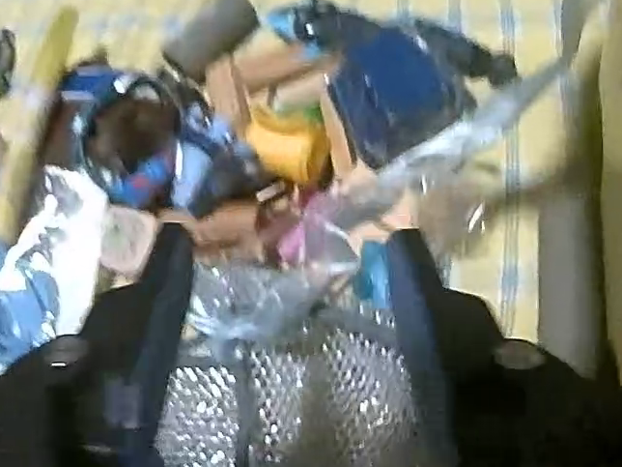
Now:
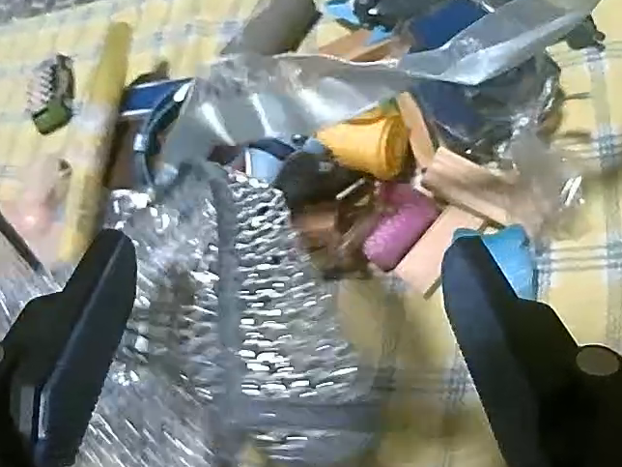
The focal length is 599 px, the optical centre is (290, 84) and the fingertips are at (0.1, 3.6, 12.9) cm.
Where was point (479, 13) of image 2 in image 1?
[409, 44]
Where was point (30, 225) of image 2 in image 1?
out of view
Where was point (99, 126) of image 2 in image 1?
[39, 103]
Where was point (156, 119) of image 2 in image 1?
[96, 104]
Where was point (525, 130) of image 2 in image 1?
[438, 156]
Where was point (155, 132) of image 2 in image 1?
[94, 117]
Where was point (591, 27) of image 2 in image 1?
[512, 70]
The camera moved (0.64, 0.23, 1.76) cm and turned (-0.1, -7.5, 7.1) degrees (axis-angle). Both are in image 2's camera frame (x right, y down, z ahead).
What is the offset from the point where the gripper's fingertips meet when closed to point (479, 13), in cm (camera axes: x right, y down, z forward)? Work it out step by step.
Match in image 1: (409, 44)
Lens distortion: small
With the camera's turn undone = (409, 44) rotated by (0.1, 7.5, -7.1) degrees = (487, 22)
Disparity in y = 22 - 13 = 9 px, too small to triangulate
Depth by eye ≈ 22.9 cm
Right of the camera ≈ 7.5 cm
Down from the camera ≈ -2.9 cm
Offset = (right, down, depth) - fingertips = (7.5, -2.9, 22.9) - (0.1, 3.6, 12.9) = (7.4, -6.5, 10.0) cm
Between the fingers? no
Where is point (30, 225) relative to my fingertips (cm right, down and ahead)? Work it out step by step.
Match in image 1: out of view, so can't triangulate
Depth by eye ≈ 28.4 cm
Right of the camera ≈ -13.5 cm
Down from the camera ≈ 7.3 cm
Offset = (right, down, depth) - fingertips = (-13.5, 7.3, 28.4) - (0.1, 3.6, 12.9) = (-13.6, 3.7, 15.5) cm
Between the fingers? no
